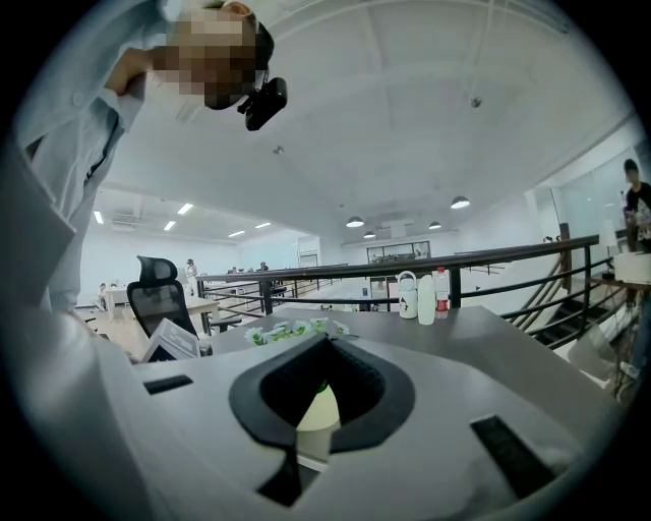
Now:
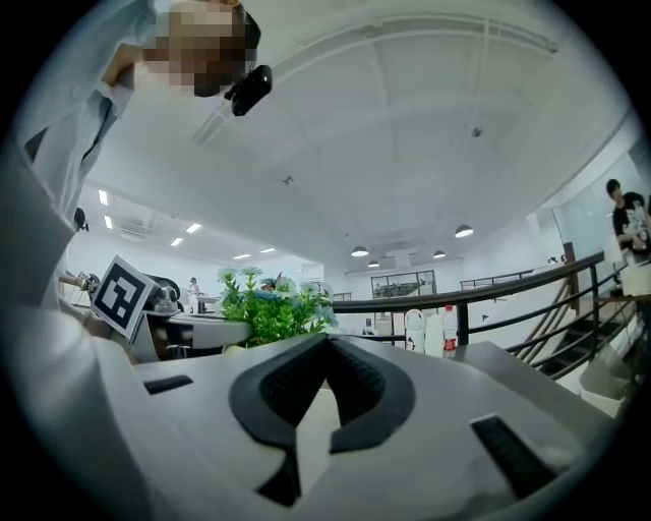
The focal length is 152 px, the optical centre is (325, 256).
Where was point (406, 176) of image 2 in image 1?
[402, 144]
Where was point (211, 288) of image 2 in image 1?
[208, 267]
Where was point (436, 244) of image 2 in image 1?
[432, 215]
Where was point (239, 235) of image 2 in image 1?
[232, 211]
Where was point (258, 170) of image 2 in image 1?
[247, 142]
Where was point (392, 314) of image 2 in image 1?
[387, 283]
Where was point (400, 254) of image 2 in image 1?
[396, 225]
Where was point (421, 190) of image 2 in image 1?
[418, 159]
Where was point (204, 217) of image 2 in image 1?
[195, 196]
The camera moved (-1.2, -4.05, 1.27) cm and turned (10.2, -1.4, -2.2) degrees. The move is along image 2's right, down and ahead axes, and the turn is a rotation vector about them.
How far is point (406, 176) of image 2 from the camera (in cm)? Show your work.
In image 1: (402, 144)
Lens distortion: too large to triangulate
Depth ≈ 316.2 cm
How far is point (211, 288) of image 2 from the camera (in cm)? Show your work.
In image 1: (208, 267)
Lens distortion: too large to triangulate
Depth ≈ 591.4 cm
